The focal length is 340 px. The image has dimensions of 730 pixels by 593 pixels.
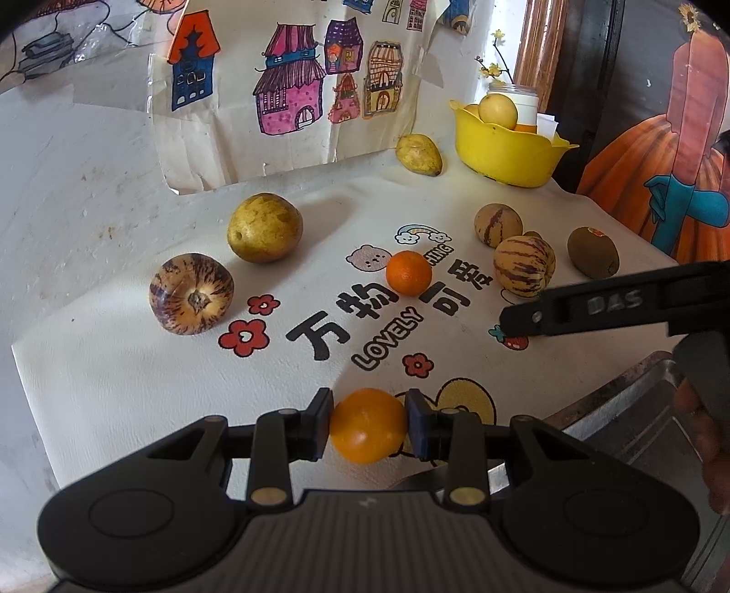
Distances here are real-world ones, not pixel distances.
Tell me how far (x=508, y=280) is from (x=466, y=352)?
78 millimetres

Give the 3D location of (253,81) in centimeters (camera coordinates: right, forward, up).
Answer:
(-9.9, 22.7, 20.2)

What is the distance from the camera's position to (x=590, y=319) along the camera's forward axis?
0.133 m

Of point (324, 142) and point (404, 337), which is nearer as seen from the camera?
point (404, 337)

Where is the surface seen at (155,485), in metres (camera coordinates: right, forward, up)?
(-0.045, 0.055, -0.036)

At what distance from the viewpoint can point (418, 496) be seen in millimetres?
60

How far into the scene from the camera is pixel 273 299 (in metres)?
0.228

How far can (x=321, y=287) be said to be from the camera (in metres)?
0.244

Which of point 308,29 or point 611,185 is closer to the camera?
point 308,29

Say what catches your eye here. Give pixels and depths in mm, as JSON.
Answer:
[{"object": "yellow fruit", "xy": [419, 154], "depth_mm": 427}, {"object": "round yellow-green fruit", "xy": [265, 227], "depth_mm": 222}, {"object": "printed white mat", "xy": [137, 374], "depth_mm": 165}, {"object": "yellow bowl", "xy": [507, 155], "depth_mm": 424}, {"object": "metal tray", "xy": [639, 411], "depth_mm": 182}, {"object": "purple-striped fruit", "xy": [192, 294], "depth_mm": 173}]

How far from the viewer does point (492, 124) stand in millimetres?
390

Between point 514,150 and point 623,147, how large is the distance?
0.453 meters

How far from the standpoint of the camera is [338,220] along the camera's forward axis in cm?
32.0

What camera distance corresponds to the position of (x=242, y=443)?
9.4 cm

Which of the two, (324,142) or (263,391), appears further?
(324,142)

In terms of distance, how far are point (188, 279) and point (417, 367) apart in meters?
0.143

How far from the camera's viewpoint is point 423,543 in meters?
0.047

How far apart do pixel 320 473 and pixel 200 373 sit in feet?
0.293
